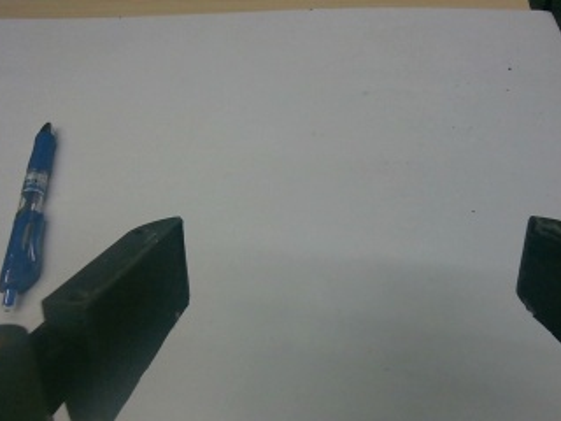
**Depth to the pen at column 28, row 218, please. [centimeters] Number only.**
22.9

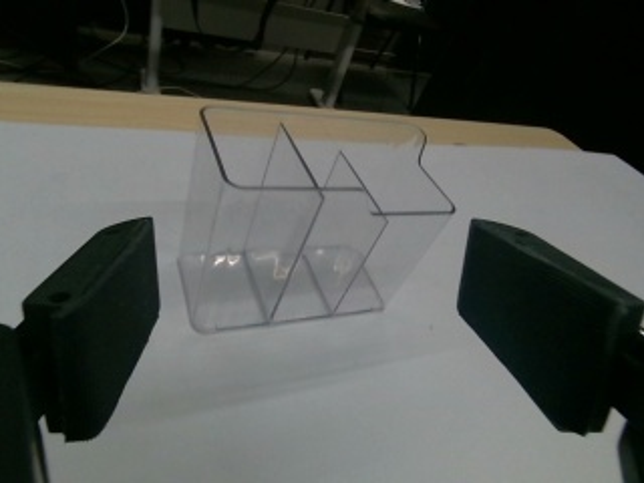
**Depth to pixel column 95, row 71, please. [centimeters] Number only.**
151.9

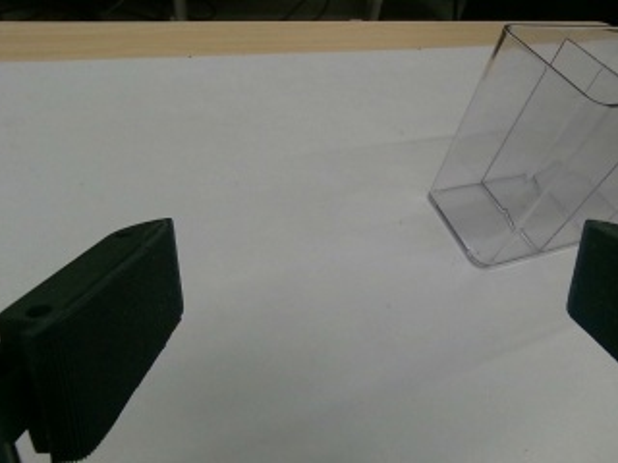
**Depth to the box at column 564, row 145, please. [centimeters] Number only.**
15.5

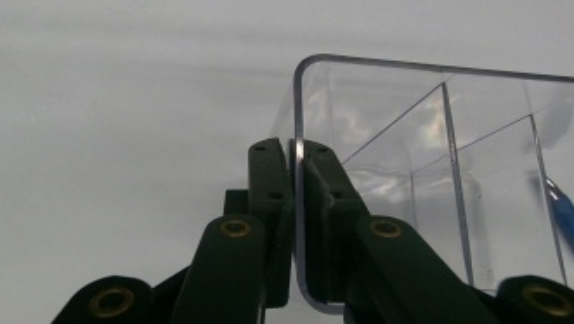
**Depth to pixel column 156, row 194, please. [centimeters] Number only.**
17.7

